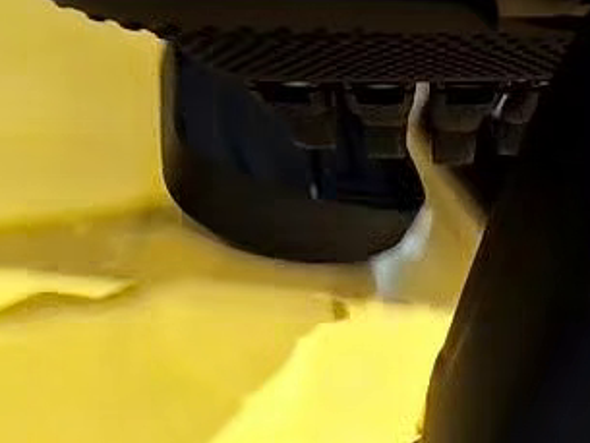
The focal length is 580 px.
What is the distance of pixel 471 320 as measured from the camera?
0.238 feet

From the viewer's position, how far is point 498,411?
0.068m

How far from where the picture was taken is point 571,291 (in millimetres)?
54

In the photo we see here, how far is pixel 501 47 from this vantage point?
2.71 inches

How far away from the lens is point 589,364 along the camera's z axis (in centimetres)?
5.7

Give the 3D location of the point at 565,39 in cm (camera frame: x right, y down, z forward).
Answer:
(3.2, -2.2, 6.5)

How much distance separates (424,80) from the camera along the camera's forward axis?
0.266 feet

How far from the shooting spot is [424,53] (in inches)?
2.91

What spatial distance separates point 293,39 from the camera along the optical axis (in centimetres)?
7.7

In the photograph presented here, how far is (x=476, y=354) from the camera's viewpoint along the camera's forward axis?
0.071 meters
